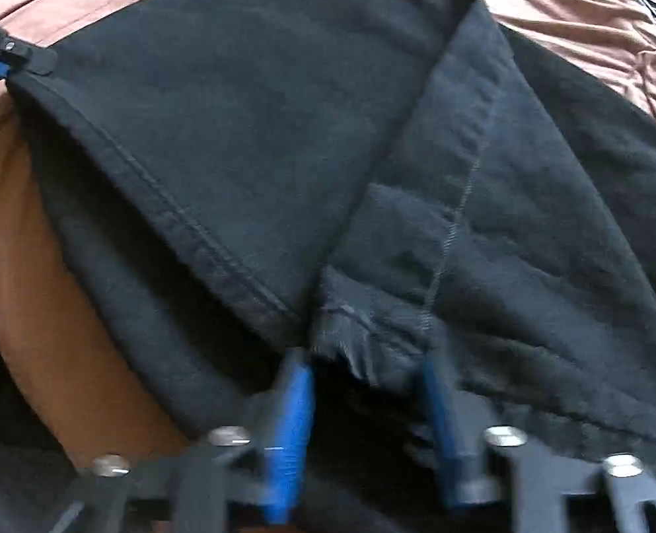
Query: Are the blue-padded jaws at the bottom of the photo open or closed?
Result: They are open, with a gap between the blue pads.
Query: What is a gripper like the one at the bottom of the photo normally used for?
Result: It is used for grasping and holding objects.
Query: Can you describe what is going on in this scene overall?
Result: A dark, stitched piece of fabric that looks like a garment lies folded and spread out in the middle of the view. Dark gripper parts with blue pads reach in from the bottom, and another bit of similar hardware shows at the upper left. Pinkish fabric is visible at the top, and there is a brown area on the left.
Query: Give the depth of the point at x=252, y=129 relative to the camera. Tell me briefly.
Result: Depth: 15.5 centimetres.
